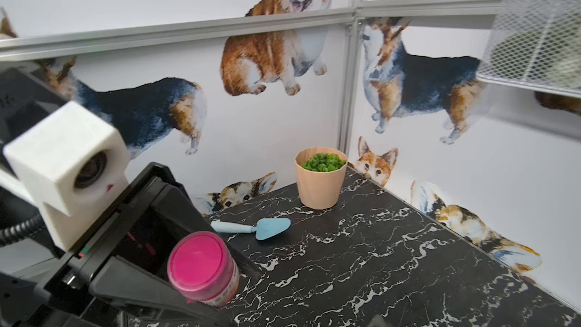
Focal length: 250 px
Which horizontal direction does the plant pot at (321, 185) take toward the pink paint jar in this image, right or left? left
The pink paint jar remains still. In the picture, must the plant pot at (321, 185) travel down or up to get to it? down
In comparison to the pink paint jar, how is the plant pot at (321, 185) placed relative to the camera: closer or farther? farther
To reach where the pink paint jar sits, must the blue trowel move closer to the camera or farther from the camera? closer
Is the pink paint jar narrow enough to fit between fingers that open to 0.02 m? nope
